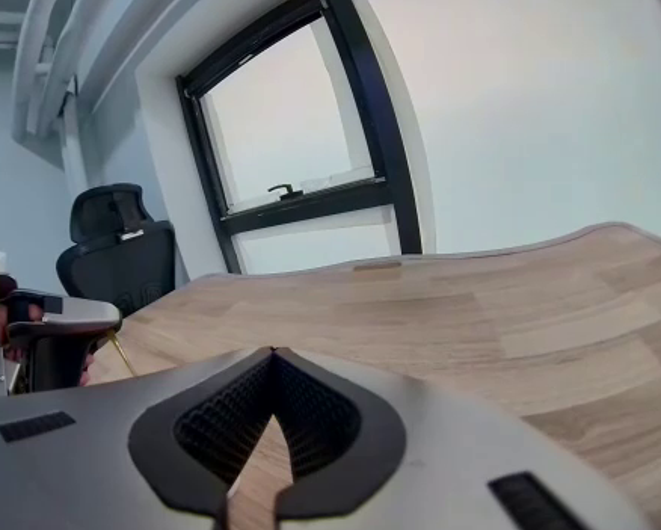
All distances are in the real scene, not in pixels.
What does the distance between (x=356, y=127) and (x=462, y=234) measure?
0.572 metres

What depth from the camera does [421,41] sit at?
1.928 ft

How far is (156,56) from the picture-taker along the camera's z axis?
56.5 cm

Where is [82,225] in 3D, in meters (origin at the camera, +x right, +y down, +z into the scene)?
(-0.758, -0.096, 0.444)

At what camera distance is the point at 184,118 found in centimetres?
86.3

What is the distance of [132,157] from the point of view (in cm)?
77.7

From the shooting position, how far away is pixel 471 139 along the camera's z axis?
696mm

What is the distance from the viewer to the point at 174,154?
0.830 metres

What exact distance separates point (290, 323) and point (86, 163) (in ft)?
5.213

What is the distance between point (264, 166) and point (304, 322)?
0.823 meters

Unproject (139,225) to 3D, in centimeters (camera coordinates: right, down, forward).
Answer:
(-65.5, -12.0, 60.9)

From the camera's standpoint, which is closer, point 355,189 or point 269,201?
point 355,189

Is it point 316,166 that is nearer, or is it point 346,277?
point 346,277

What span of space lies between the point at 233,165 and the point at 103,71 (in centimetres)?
101.6

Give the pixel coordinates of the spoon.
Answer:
[122,357]

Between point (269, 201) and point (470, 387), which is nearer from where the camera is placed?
point (470, 387)

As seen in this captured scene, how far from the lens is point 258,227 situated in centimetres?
103.5

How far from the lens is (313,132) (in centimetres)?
84.3
